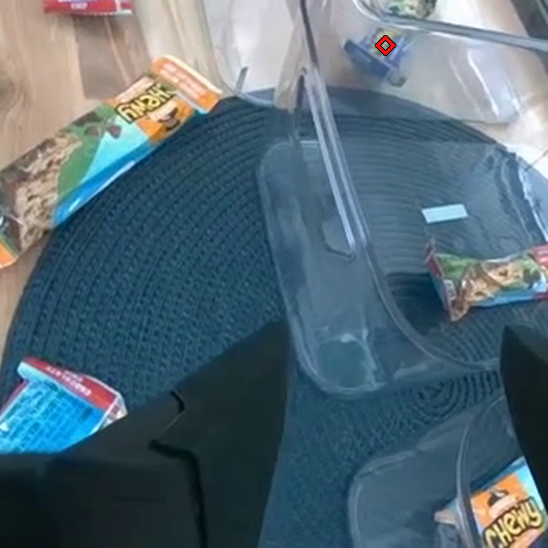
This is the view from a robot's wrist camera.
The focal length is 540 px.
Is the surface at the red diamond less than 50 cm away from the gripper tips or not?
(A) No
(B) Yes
(B) Yes
